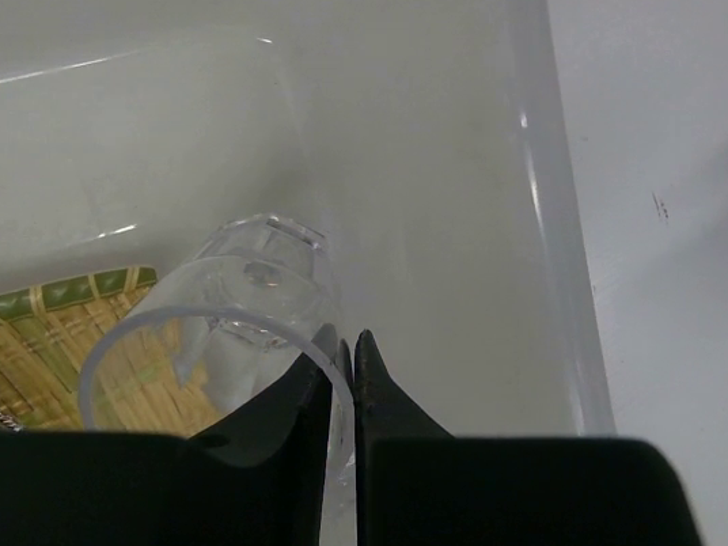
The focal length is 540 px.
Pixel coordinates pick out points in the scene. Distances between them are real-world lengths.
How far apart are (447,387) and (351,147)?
124 millimetres

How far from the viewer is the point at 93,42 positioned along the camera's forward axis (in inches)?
7.66

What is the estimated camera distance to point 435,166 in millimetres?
244

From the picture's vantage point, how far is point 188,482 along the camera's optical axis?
1.35 inches

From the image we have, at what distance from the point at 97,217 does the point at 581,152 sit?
0.224 metres

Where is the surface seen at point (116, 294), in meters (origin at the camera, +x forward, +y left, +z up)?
(0.185, 0.086, -0.007)

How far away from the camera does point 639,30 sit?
26.5 centimetres

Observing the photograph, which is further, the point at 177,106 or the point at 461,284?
the point at 461,284

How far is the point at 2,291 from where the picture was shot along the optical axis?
7.89 inches

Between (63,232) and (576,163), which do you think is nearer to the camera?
(63,232)

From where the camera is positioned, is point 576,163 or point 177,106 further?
point 576,163

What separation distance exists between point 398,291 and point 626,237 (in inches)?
5.12

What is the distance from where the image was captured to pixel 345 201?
0.768 ft

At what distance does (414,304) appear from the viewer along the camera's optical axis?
0.822 feet

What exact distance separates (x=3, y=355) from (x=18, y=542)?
0.179 metres

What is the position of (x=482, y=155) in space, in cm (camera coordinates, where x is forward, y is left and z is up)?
(25.0, -5.6, 5.5)

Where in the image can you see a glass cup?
[250,294]

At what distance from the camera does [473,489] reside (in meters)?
0.032
